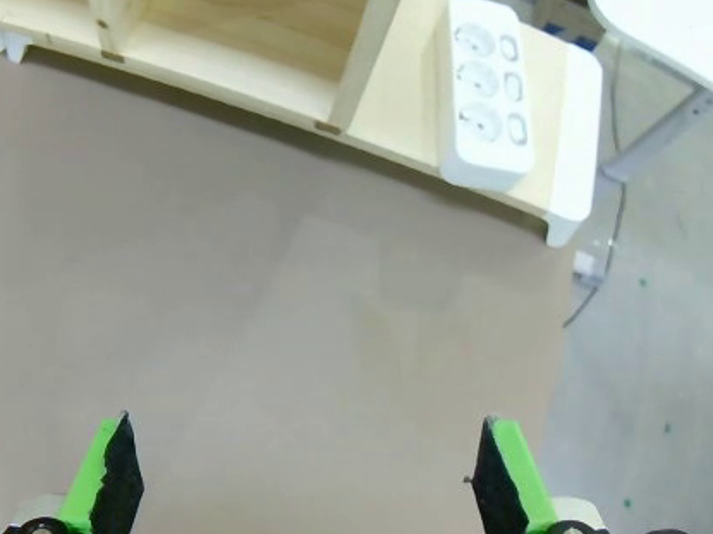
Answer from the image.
Along the camera's viewing axis, the spot at <627, 236> is 68.5 in out.
Of the pair the spot at <621, 308> and the spot at <152, 383>, the one farther out is the spot at <621, 308>.
The camera depth at the spot at <274, 239> is 20.6 in.
The spot at <341, 507> sits 18.6 in from the camera.
The distance between the lens and the spot at <375, 272> is 21.1 in.
